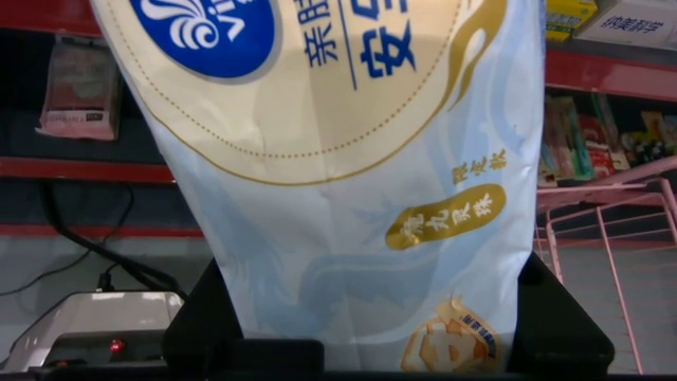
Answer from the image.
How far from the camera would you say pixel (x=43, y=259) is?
approximately 100.2 cm
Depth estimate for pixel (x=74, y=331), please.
approximately 82.7 cm
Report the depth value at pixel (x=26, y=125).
approximately 65.0 cm
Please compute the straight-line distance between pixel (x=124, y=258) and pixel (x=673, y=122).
approximately 160.5 cm
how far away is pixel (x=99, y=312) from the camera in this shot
approximately 88.5 cm
